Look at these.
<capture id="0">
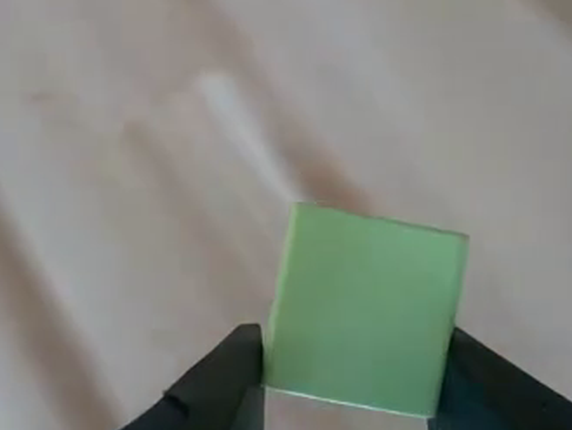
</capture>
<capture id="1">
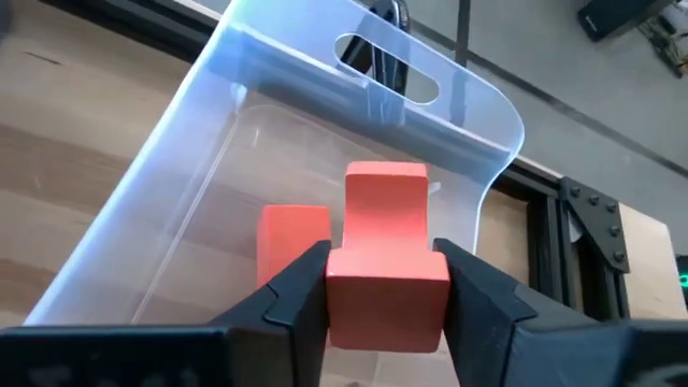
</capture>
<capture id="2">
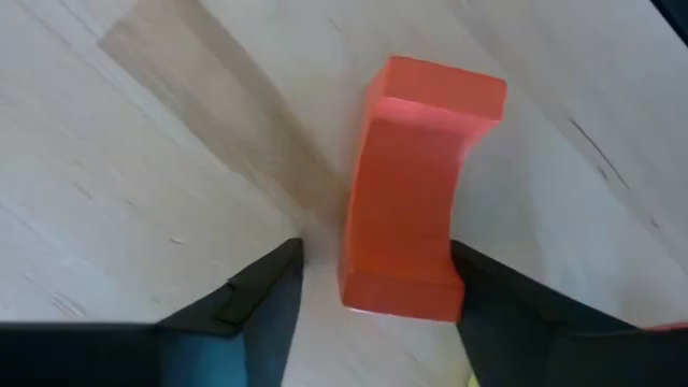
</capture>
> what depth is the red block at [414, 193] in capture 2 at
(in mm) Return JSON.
{"result_mm": 96}
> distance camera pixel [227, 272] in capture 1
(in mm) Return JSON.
{"result_mm": 171}
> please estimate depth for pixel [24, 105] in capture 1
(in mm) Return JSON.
{"result_mm": 162}
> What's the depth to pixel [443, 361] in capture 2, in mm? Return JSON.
{"result_mm": 120}
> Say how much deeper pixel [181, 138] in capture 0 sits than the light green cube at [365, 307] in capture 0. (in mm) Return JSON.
{"result_mm": 102}
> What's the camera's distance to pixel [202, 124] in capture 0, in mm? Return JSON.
{"result_mm": 192}
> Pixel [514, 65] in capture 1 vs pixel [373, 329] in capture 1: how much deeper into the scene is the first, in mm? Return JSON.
{"result_mm": 2092}
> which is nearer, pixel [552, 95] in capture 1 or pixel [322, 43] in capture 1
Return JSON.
{"result": "pixel [322, 43] in capture 1"}
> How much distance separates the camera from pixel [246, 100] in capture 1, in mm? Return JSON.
{"result_mm": 205}
